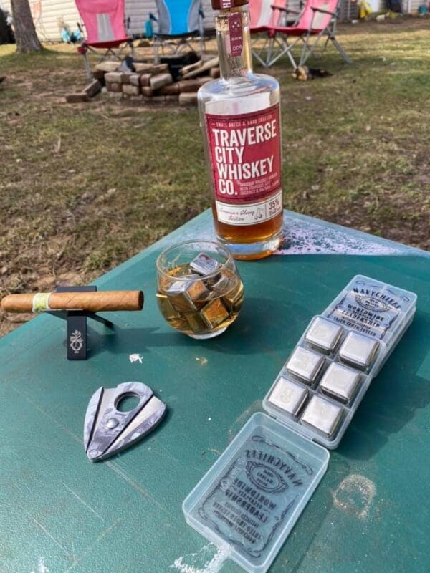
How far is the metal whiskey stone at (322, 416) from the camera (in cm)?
50.2
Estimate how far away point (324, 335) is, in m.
0.55
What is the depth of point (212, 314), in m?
0.62
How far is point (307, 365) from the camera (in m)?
0.53
